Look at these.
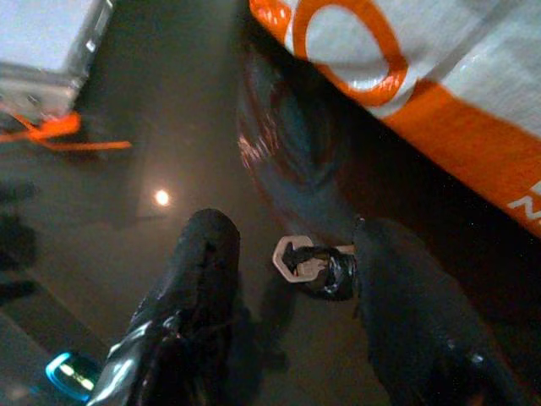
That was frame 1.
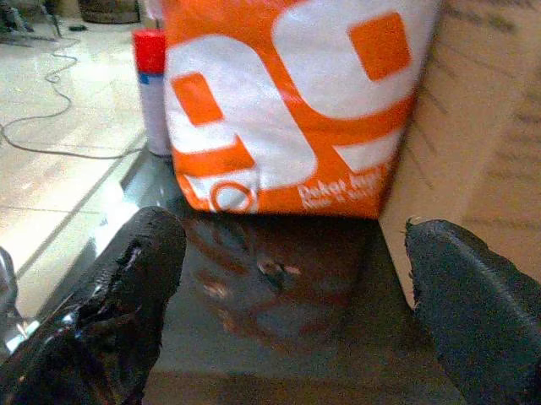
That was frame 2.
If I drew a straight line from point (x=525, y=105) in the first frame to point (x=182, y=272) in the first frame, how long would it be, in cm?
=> 10.4 centimeters
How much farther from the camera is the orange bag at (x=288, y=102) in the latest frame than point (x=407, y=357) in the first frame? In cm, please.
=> 27.8 centimeters
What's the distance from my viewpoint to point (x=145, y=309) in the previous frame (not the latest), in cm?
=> 6.2 centimeters
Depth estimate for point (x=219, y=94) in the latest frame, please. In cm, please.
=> 35.8 centimeters
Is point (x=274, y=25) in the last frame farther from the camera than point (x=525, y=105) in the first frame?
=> yep
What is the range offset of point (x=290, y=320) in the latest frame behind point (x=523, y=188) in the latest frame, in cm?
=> 8.8 centimeters
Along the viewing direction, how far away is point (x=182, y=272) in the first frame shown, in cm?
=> 6.8 centimeters
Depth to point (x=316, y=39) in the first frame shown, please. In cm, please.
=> 13.8 centimeters
